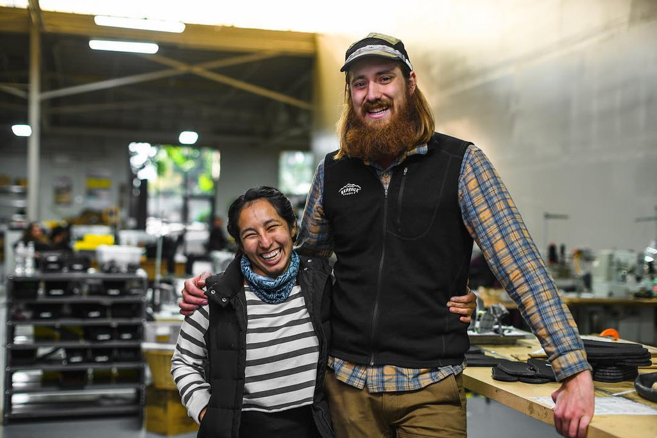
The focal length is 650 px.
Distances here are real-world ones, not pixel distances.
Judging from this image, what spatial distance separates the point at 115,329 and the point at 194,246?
12.6 m

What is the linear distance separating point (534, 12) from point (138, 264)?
4103mm

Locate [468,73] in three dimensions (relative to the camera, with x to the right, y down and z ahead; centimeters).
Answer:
(151, -157, 700)

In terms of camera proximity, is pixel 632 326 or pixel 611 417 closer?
pixel 611 417

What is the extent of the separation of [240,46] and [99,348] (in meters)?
7.96

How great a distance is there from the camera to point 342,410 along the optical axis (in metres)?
1.68

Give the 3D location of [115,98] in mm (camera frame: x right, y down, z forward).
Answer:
(-5616, -3175, 17094)

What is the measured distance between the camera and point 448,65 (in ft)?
24.2

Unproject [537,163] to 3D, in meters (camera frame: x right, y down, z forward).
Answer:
(1.91, -0.51, 5.93)

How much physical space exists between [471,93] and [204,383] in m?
5.74

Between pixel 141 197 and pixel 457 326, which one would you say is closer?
pixel 457 326

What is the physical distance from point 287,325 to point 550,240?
15.2 feet

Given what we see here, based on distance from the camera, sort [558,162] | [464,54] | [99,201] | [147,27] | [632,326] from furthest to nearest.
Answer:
[99,201], [147,27], [464,54], [558,162], [632,326]

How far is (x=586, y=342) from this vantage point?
78.8 inches

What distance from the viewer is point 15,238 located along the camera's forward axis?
13.2m

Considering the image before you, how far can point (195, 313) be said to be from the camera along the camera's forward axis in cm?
185

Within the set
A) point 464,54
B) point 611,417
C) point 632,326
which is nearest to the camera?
point 611,417

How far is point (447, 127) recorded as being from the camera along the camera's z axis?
753 cm

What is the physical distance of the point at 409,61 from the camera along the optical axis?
1727 mm

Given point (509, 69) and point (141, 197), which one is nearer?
point (509, 69)

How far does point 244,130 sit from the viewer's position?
19.7 meters

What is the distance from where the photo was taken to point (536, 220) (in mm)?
6031

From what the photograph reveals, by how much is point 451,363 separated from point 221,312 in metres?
0.63
